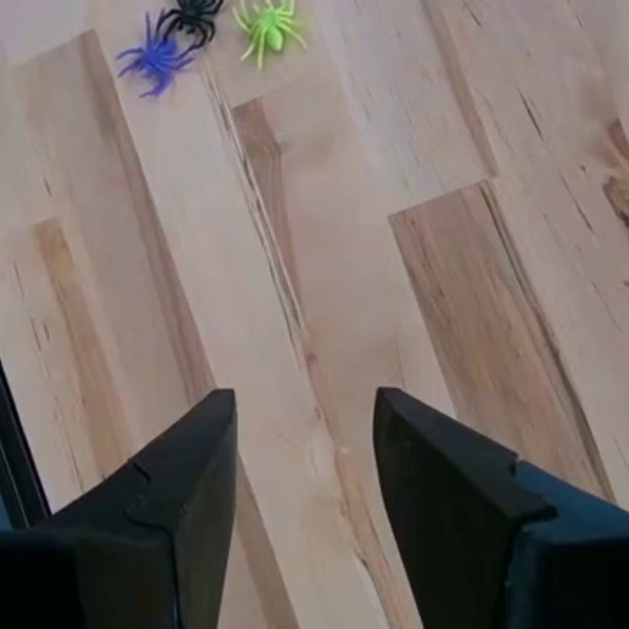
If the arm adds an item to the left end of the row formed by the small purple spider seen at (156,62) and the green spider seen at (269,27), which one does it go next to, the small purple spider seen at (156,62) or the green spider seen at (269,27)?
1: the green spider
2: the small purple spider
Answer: 2
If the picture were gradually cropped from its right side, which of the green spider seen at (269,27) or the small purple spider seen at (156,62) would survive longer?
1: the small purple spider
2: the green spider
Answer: 1
